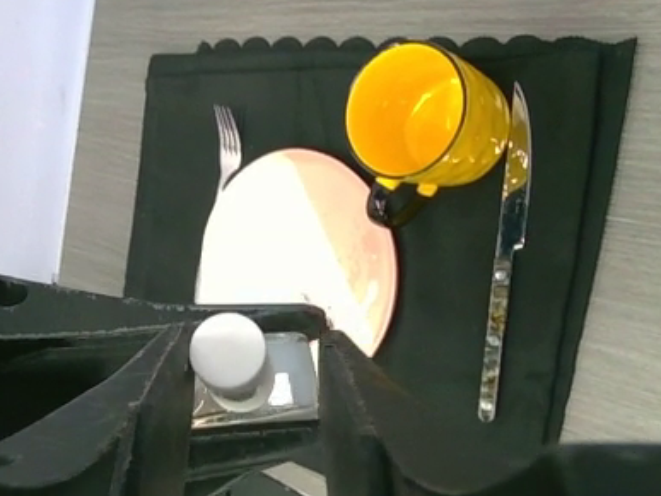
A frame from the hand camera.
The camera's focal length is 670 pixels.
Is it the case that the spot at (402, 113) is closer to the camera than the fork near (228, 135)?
Yes
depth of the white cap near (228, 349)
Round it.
13 cm
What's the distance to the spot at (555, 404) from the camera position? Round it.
46 cm
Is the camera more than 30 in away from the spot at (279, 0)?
No
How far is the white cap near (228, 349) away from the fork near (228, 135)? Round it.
52 cm
